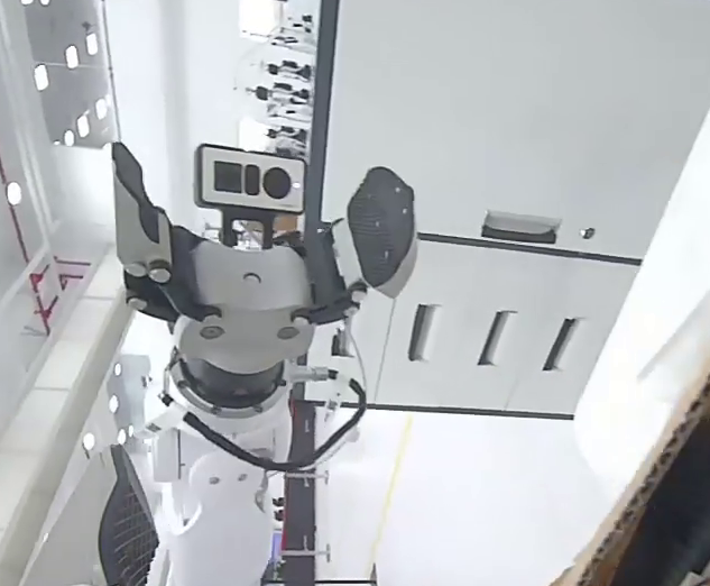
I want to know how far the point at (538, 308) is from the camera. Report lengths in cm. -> Approximately 90.7 centimeters.
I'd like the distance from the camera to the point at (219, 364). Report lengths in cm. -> Approximately 29.9 centimeters.
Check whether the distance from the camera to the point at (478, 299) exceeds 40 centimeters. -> Yes.
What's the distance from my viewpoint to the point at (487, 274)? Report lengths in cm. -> Approximately 86.9 centimeters.
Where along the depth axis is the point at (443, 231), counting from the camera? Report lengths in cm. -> Approximately 82.2 centimeters.
